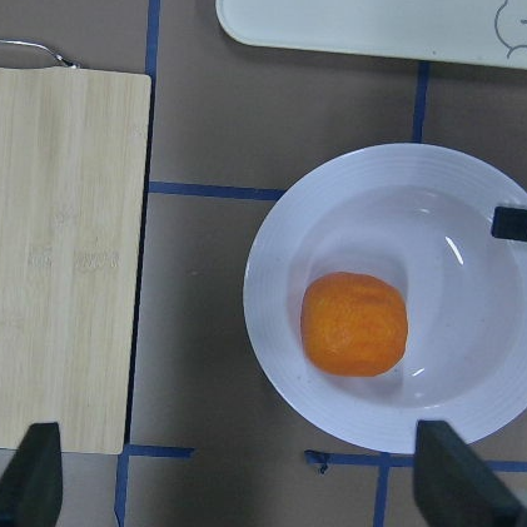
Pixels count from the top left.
Input: For the fingertips to meet the plate at (399, 213), what sideways, vertical and forward/back shift is required?
Output: right by 16.6 cm; up by 3.2 cm; forward by 34.2 cm
Input: How far do the arm's fingertips sit from the orange?
Output: 33.4 cm
